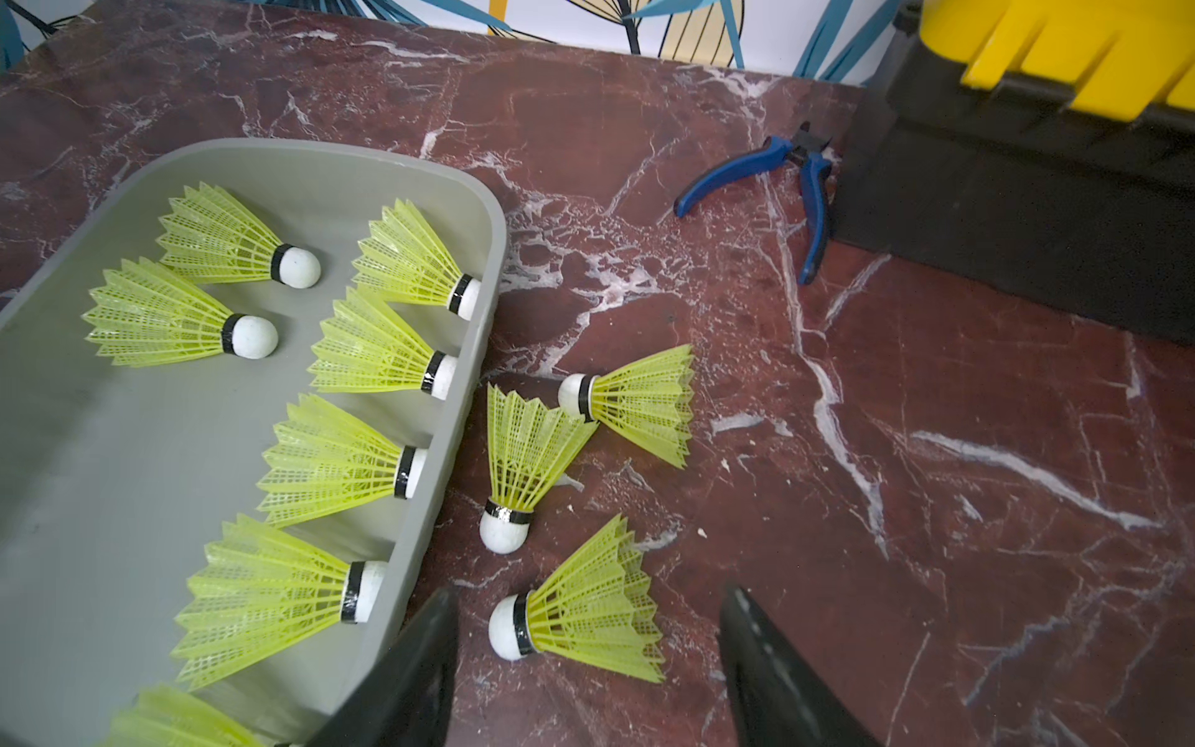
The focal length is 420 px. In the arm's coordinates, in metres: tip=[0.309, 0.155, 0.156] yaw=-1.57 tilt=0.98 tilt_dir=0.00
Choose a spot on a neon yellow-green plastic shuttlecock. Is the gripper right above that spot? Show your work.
Neon yellow-green plastic shuttlecock: at (582, 618)
Spot straight below the gripper: (588, 615)
Offset right in the image ~ -0.002 m
Offset up in the image ~ -0.001 m
Image right, in the arm's axes = (cos(yaw), sin(yaw)) = (cos(-1.57), sin(-1.57)) = (0.001, -1.000)
Image up, in the arm's axes = (-sin(yaw), cos(yaw)) = (1.000, 0.001)
Move = offset right * image right + offset up * image up = -0.002 * (0.001, -1.000) + (-0.001) * (1.000, 0.001) = (-0.001, 0.002) m
New position = tip + move = (0.309, 0.155) + (-0.001, 0.002) = (0.308, 0.157) m
Distance to move = sqrt((-0.001)**2 + 0.002**2) = 0.002 m
Lined up (within 0.02 m)? 0.002 < 0.02, so yes
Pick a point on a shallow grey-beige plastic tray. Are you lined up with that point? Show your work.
Shallow grey-beige plastic tray: at (131, 452)
Spot straight below the gripper: (588, 615)
Offset right in the image ~ -0.280 m
Offset up in the image ~ 0.079 m
Image right, in the arm's axes = (cos(yaw), sin(yaw)) = (cos(-1.57), sin(-1.57)) = (0.001, -1.000)
Image up, in the arm's axes = (-sin(yaw), cos(yaw)) = (1.000, 0.001)
Move = offset right * image right + offset up * image up = -0.280 * (0.001, -1.000) + 0.079 * (1.000, 0.001) = (0.079, 0.280) m
New position = tip + move = (0.309, 0.155) + (0.079, 0.280) = (0.388, 0.435) m
Distance to move = sqrt(0.079**2 + 0.280**2) = 0.291 m
Lined up (within 0.02 m)? 0.291 >= 0.02, so no
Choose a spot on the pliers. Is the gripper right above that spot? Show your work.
Pliers: at (782, 151)
Spot straight below the gripper: (588, 615)
Offset right in the image ~ 0.153 m
Offset up in the image ~ 0.304 m
Image right, in the arm's axes = (cos(yaw), sin(yaw)) = (cos(-1.57), sin(-1.57)) = (0.001, -1.000)
Image up, in the arm's axes = (-sin(yaw), cos(yaw)) = (1.000, 0.001)
Move = offset right * image right + offset up * image up = 0.153 * (0.001, -1.000) + 0.304 * (1.000, 0.001) = (0.304, -0.153) m
New position = tip + move = (0.309, 0.155) + (0.304, -0.153) = (0.613, 0.002) m
Distance to move = sqrt(0.304**2 + (-0.153)**2) = 0.340 m
Lined up (within 0.02 m)? 0.340 >= 0.02, so no
